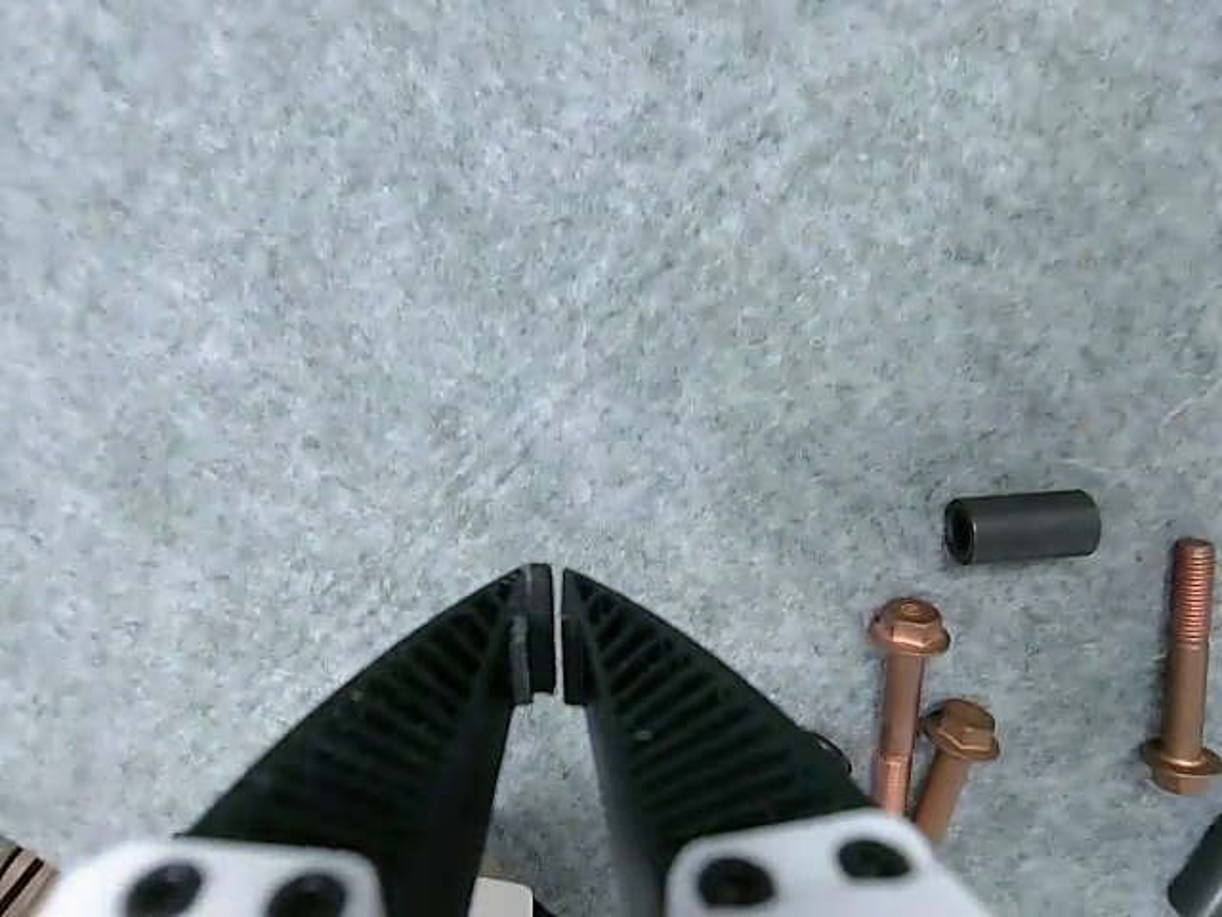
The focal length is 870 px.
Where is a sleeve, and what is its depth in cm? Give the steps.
Location: (1022, 526)
Opposite edges: (1020, 493), (1024, 561)
Size in pixels = sqrt((1024 - 1020)^2 + (561 - 493)^2) = 68 px
Actual size ≈ 1.7 cm
Depth = focal length * actual size / size in pixels = 870 * 1.7 / 68 = 21.8 cm
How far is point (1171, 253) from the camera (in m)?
0.21
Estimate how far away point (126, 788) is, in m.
0.24
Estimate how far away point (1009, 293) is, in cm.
21.1
